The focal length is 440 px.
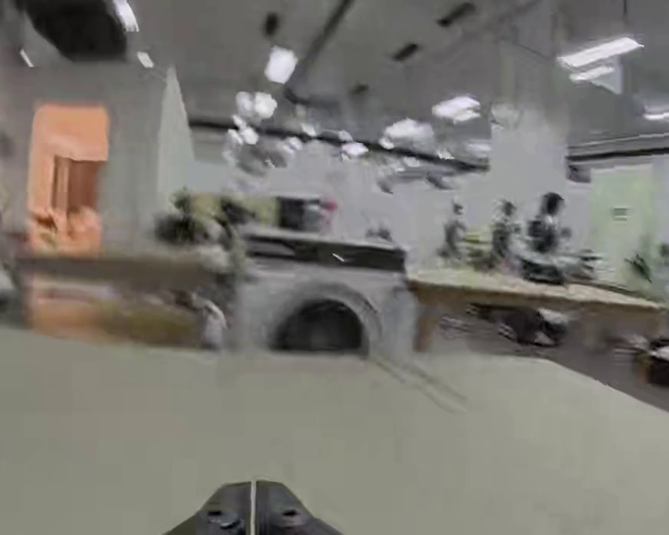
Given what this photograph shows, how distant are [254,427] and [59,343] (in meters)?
0.545

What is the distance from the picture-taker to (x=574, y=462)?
60.2 centimetres

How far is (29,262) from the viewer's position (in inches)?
52.01

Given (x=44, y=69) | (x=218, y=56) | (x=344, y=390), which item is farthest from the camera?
(x=218, y=56)

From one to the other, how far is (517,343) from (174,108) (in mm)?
6029

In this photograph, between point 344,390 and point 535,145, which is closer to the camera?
point 344,390

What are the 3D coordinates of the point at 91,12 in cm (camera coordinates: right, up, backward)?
(-269.3, 310.8, -407.6)

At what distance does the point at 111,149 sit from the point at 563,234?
579.5cm

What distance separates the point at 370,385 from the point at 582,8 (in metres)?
8.090

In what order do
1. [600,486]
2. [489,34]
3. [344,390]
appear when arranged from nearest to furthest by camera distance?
1. [600,486]
2. [344,390]
3. [489,34]

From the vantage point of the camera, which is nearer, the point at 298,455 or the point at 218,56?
the point at 298,455

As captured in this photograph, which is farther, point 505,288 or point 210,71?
point 210,71

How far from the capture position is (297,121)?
27.141ft

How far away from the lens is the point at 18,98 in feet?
16.250

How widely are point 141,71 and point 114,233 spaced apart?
2453 millimetres

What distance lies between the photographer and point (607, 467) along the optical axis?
1.913ft

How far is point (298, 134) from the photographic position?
8292 mm

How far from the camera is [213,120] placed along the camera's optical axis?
784.0 cm

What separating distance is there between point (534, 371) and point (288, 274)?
0.813m

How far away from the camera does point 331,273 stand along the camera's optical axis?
1470 millimetres

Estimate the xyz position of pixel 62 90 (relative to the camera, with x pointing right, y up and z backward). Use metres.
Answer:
(-3.824, 2.693, -5.211)

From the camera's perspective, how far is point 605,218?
484.8 cm

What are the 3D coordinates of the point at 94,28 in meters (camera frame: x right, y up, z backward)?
(-2.795, 3.053, -4.346)
